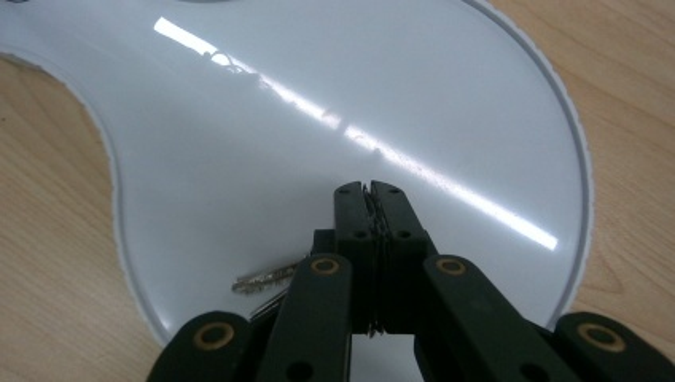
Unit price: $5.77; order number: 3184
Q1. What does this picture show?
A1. It shows a black robotic gripper over a shiny, pale, curved panel on a wood-grain surface, with a slim metallic item lying beside the fingers.

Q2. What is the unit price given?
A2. $5.77

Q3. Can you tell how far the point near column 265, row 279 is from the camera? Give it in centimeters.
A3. 12.4 cm

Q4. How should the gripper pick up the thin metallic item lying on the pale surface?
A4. Line the jaws up across its narrow width and close them gently, taking care not to scrape the glossy surface underneath.

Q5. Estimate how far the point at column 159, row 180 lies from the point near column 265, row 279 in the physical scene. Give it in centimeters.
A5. 5.2 cm

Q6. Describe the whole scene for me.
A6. A glossy white or pale grey panel with a curved outline lies on a light wood-grain surface, with a bright strip of light reflected across it. A black jointed gripper reaches in from the bottom of the view with its fingers close together. A thin metallic item lies on the panel, partly hidden by the gripper.

